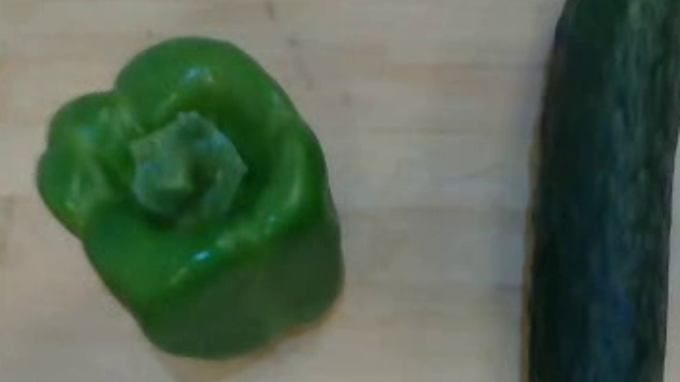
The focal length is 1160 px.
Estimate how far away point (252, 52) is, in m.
0.374
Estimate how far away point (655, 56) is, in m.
0.322
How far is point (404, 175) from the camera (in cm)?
35.9
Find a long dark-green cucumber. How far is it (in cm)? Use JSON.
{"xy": [602, 338], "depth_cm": 30.3}
